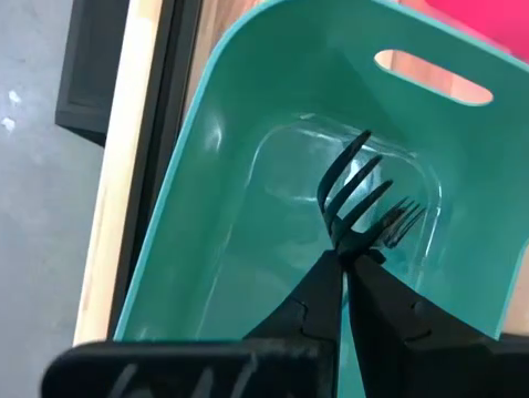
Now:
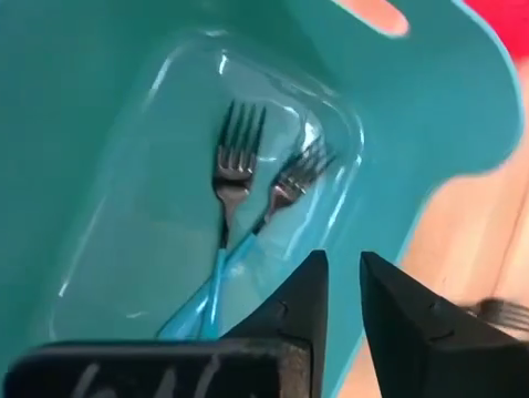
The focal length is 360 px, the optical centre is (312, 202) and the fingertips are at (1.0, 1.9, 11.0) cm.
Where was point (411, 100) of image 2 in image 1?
[496, 158]
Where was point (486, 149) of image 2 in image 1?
out of view
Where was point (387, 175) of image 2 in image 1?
[475, 225]
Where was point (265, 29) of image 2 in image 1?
[350, 106]
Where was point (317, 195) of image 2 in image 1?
[407, 245]
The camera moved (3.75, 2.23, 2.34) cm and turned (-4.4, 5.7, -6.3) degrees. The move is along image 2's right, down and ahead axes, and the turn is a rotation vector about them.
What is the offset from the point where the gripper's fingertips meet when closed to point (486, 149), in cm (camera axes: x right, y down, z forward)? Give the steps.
Same point in image 1: out of view, so can't triangulate
Depth ≈ 16.4 cm
Right of the camera = (x - centre x) · depth / focal length = (486 - 312) · 16.4 / 360 = 7.9 cm
Down from the camera = (y - centre y) · depth / focal length = (149 - 202) · 16.4 / 360 = -2.4 cm
Offset = (right, down, depth) - fingertips = (7.9, -2.4, 16.4) - (1.0, 1.9, 11.0) = (6.9, -4.3, 5.4) cm
Is that point where the fingertips would close? no
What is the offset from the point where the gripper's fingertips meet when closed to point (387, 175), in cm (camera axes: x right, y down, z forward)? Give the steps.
Same point in image 1: (475, 225)
Lens distortion: small
Corrected for the turn = (475, 225) rotated by (4.4, -5.7, 6.3) degrees = (431, 212)
Disparity in x = 431 - 387 = 44 px
Pixels from centre = 431 - 312 = 119 px
Depth = (focal length · move right - pixels from centre · move ahead) / disparity = (360 · 3.75 - 119 · 2.34) / 44 = (1350 - 278.46) / 44 = 1071.54 / 44 = 24.4 cm
Right of the camera = (x - centre x) · depth / focal length = (387 - 312) · 24.4 / 360 = 5.1 cm
Down from the camera = (y - centre y) · depth / focal length = (175 - 202) · 24.4 / 360 = -1.8 cm
Offset = (right, down, depth) - fingertips = (5.1, -1.8, 24.4) - (1.0, 1.9, 11.0) = (4.1, -3.7, 13.4) cm
Is that point where the fingertips would close? no
